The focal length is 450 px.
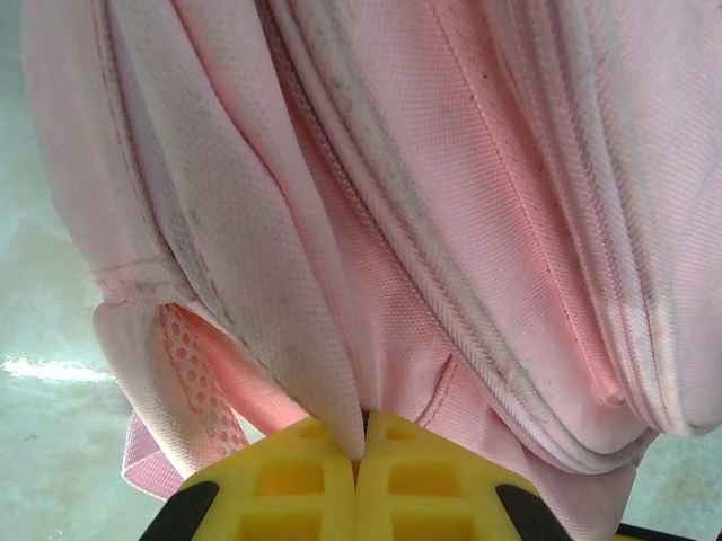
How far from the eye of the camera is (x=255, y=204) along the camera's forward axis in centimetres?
6.7

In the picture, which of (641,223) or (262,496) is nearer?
(262,496)

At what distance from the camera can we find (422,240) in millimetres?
90

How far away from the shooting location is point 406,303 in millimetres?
99

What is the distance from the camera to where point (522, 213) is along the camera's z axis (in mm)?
102

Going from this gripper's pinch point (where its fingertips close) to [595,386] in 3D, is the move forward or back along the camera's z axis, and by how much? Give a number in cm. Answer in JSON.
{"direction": "forward", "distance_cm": 3.6}

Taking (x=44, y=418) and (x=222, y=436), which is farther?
(x=44, y=418)

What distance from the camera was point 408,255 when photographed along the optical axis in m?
0.091

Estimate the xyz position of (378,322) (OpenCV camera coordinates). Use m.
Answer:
(0.006, 0.011, 0.100)

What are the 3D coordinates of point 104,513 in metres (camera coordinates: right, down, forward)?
(-0.112, 0.108, 0.198)

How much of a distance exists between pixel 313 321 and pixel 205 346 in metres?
0.044

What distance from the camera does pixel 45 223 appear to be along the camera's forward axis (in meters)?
0.159

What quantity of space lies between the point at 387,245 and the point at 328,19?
1.65 inches

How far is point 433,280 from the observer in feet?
0.311

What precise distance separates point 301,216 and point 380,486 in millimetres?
42

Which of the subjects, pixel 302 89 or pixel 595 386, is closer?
pixel 302 89

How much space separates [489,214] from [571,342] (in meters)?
0.049

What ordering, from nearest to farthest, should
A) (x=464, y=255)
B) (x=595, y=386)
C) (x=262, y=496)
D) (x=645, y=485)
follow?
(x=262, y=496) → (x=464, y=255) → (x=595, y=386) → (x=645, y=485)

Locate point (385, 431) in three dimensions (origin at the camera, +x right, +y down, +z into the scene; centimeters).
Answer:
(0.6, 2.9, 8.1)

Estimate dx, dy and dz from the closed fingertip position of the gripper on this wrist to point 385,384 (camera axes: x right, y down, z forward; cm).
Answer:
(0.7, -0.8, 1.2)

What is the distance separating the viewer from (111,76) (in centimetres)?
7.0

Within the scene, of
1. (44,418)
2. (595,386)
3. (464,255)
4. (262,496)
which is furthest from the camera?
(44,418)

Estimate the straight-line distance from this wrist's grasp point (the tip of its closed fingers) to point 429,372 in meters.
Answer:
0.025

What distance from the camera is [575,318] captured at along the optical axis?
0.116 meters

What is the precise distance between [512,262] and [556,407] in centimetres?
4.8

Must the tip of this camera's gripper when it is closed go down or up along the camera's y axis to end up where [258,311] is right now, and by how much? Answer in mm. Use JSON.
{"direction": "up", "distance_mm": 28}
